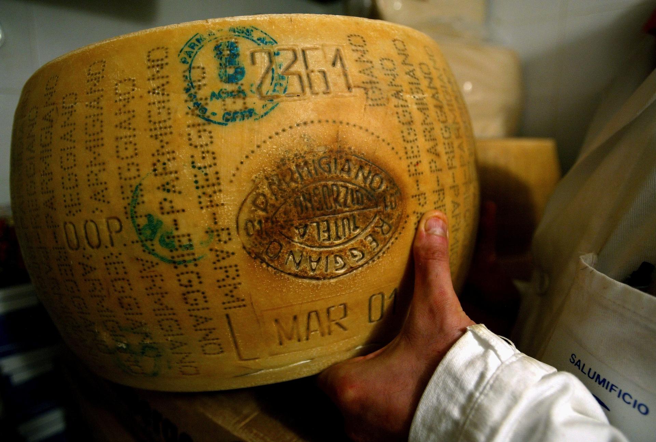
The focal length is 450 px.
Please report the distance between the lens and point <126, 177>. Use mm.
315 millimeters

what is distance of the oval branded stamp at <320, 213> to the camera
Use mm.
322 millimeters

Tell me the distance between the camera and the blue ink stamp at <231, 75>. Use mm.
316 millimeters

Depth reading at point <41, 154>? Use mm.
341 millimeters

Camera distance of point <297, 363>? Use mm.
365 millimeters

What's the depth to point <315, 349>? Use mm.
361 millimeters

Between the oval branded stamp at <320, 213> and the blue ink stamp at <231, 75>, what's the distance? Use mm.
116 millimeters

